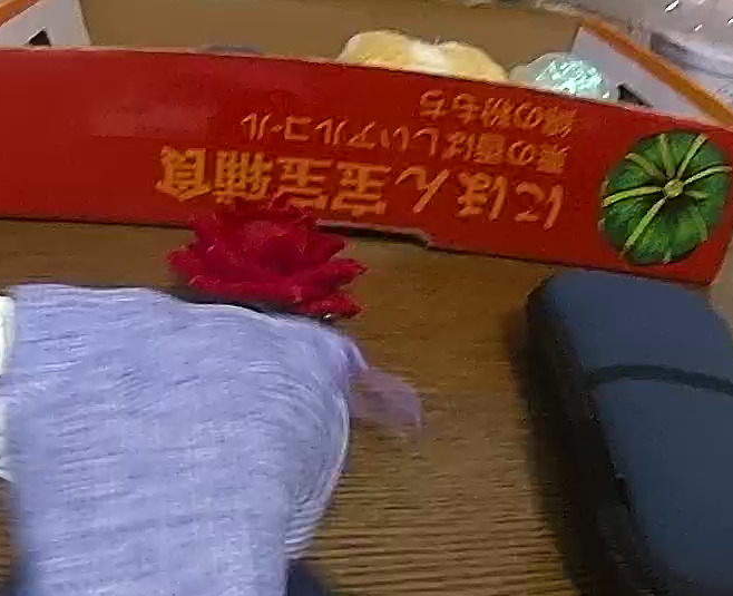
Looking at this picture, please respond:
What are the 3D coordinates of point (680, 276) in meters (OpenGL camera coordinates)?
(0.133, 0.011, -0.332)

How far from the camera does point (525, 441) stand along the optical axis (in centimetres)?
22.5

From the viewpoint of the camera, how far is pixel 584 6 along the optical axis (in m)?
0.536

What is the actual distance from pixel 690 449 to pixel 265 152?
0.177m

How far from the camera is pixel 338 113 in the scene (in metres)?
0.286

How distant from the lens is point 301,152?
293mm

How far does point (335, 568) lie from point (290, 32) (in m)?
0.381

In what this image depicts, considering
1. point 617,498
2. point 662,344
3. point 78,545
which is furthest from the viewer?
point 662,344

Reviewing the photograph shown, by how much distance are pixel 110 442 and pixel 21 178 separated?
17.7 centimetres

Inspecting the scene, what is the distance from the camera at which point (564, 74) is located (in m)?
0.374

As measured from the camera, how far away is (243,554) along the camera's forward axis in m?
0.129

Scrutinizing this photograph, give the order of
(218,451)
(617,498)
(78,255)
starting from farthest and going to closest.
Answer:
1. (78,255)
2. (617,498)
3. (218,451)

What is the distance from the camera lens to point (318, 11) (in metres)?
0.478

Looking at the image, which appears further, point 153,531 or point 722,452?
point 722,452

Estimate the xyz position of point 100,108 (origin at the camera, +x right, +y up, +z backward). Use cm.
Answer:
(-9.1, 6.8, -27.7)

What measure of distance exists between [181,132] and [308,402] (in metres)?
0.144

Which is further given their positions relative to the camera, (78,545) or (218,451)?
(218,451)

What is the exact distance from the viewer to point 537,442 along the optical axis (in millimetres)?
224

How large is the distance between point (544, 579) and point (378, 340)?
100mm

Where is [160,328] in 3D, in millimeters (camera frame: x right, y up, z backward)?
(-45, -7, -180)

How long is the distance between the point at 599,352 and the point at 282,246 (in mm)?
95

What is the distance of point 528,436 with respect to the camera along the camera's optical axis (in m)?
0.228

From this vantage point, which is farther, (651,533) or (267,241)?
(267,241)
